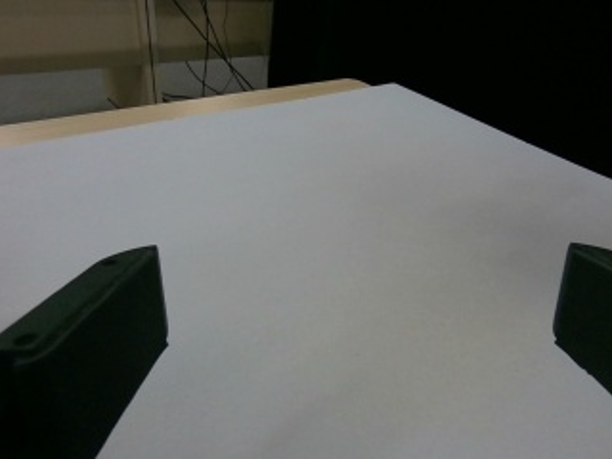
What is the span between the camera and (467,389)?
0.245 m

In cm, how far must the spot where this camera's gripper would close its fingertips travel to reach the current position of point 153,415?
16.4

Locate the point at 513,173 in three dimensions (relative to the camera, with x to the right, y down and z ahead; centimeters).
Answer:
(24.8, -6.7, 48.2)

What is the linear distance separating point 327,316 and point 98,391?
0.222 meters

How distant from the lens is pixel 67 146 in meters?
0.425

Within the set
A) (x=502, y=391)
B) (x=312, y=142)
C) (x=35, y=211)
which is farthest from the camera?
(x=312, y=142)

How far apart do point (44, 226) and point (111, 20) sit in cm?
139.6

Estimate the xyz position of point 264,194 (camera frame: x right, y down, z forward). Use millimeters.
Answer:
(-38, -33, 395)

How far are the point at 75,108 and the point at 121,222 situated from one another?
198.7 cm

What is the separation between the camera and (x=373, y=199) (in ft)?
1.336

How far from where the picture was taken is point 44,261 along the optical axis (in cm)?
29.5

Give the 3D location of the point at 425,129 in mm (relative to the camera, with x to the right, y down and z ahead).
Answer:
(166, -139, 567)

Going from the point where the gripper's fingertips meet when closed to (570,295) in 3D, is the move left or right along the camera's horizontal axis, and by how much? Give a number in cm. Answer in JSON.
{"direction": "right", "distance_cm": 3.9}

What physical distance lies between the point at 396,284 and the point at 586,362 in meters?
0.235

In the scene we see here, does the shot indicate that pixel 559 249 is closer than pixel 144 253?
No

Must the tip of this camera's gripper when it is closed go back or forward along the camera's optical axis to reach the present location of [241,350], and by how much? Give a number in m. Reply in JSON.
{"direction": "forward", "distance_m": 0.140}

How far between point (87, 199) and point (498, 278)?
34.6cm

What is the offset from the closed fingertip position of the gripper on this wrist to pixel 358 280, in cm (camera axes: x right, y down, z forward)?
(2.5, 3.1, 20.1)

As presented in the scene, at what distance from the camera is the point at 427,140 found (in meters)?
0.535

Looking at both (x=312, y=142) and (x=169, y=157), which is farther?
(x=312, y=142)

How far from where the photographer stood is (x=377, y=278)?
12.47 inches

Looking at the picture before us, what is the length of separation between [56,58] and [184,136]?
122.3 centimetres

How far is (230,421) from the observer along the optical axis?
21.7cm

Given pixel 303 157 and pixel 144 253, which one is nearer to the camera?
pixel 144 253

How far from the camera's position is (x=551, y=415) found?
234 mm

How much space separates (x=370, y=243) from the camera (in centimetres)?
35.1

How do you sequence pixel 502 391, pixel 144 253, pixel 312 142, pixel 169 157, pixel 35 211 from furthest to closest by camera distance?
pixel 312 142 > pixel 169 157 > pixel 35 211 > pixel 502 391 > pixel 144 253
